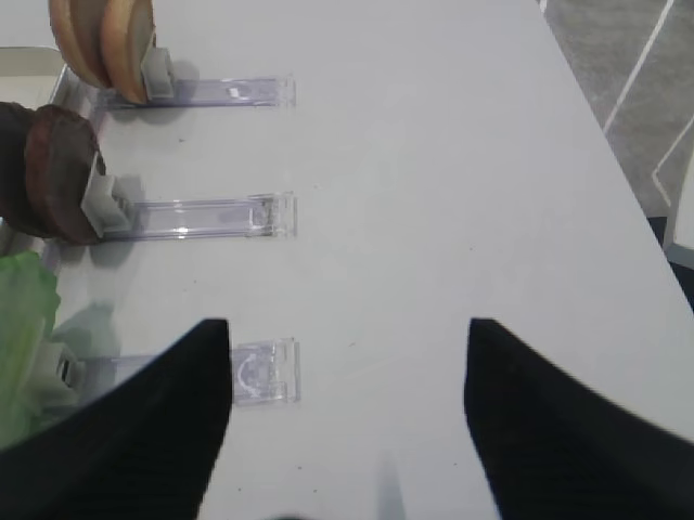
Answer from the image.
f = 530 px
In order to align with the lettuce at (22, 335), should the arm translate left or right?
left

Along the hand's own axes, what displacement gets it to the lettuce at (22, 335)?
left: 14.9 centimetres / down: 6.1 centimetres / forward: 10.8 centimetres

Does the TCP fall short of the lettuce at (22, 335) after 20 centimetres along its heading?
no

